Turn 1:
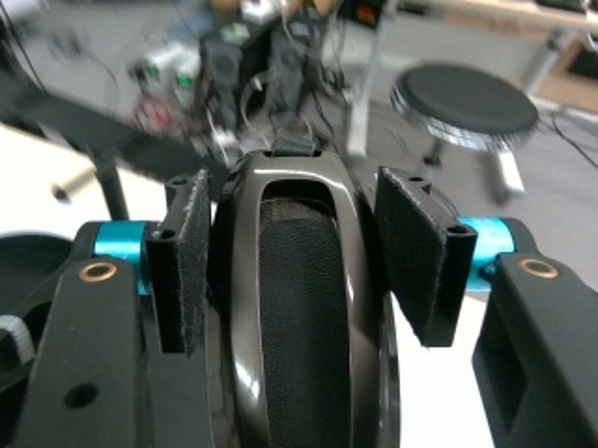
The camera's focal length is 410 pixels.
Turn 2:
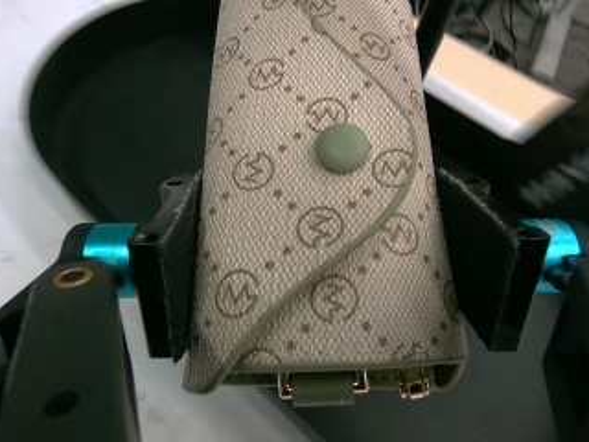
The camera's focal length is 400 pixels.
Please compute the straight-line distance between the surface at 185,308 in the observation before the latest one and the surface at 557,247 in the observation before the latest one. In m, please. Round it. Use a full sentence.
A string stretched from the surface at 185,308 in the observation before the latest one to the surface at 557,247 in the observation before the latest one would measure 1.7 m.
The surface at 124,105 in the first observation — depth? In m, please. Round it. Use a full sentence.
The surface at 124,105 in the first observation is at a depth of 1.8 m.
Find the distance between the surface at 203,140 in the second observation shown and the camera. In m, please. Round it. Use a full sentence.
Seen from the camera, the surface at 203,140 in the second observation shown lies at a depth of 0.2 m.
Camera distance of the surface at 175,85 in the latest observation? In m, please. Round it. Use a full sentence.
The estimated depth of the surface at 175,85 in the latest observation from the camera is 0.2 m.
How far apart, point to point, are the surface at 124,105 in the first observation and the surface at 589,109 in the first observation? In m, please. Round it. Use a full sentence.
The segment joining the surface at 124,105 in the first observation and the surface at 589,109 in the first observation has a length of 2.4 m.
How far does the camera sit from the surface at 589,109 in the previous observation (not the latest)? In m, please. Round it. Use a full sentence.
The distance from the camera to the surface at 589,109 in the previous observation (not the latest) is 2.3 m.
